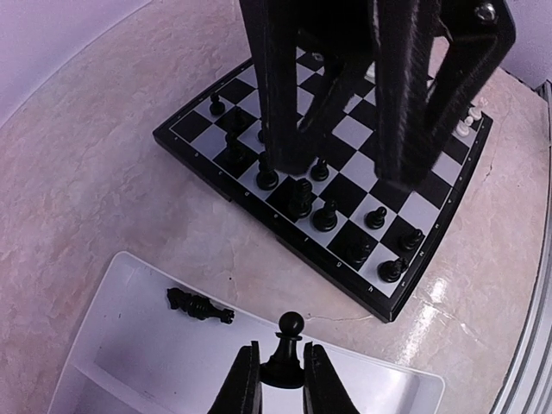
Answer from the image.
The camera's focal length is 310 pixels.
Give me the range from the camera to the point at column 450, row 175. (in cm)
approximately 26.6 cm
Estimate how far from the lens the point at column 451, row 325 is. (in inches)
approximately 8.7 in
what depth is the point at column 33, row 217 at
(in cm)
approximately 26.2 cm
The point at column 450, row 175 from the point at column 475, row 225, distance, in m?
approximately 0.057 m
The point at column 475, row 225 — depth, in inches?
approximately 10.3 in
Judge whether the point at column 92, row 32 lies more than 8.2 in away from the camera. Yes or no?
yes
